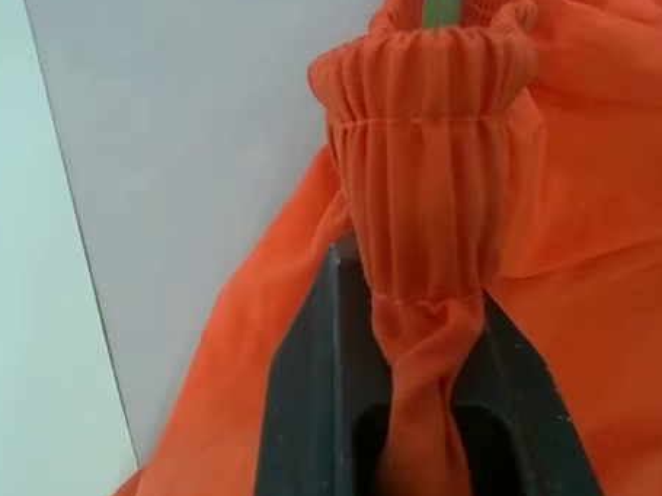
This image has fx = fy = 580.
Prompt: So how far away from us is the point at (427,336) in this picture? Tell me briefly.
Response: It's roughly 6.6 centimeters from the lens.

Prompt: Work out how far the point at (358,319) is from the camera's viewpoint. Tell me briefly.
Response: Approximately 6.8 centimeters.

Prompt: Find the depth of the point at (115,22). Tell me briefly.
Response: The camera is 35.0 centimeters from the point at (115,22).

